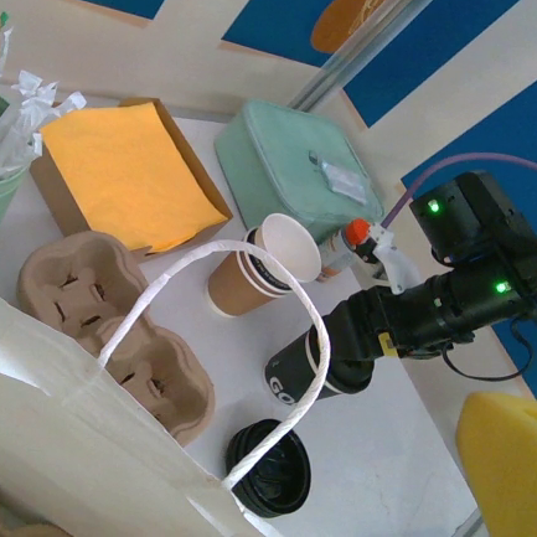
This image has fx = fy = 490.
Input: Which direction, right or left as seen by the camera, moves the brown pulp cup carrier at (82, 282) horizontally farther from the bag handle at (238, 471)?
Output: left
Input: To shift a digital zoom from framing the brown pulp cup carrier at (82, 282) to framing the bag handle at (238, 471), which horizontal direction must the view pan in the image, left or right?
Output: right
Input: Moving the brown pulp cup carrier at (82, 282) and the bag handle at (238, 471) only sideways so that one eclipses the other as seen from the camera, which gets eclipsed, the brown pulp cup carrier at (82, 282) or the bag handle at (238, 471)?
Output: the brown pulp cup carrier
